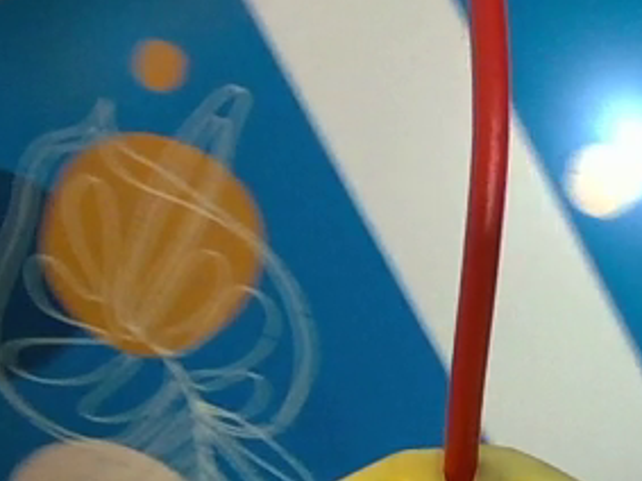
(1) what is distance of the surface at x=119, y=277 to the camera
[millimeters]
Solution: 671 millimeters
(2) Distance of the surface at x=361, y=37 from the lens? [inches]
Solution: 23.5 inches
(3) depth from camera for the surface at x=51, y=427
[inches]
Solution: 27.9 inches
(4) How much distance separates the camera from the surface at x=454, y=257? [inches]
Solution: 24.4 inches
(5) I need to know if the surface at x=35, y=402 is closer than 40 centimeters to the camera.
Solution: no
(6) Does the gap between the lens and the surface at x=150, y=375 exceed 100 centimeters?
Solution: no
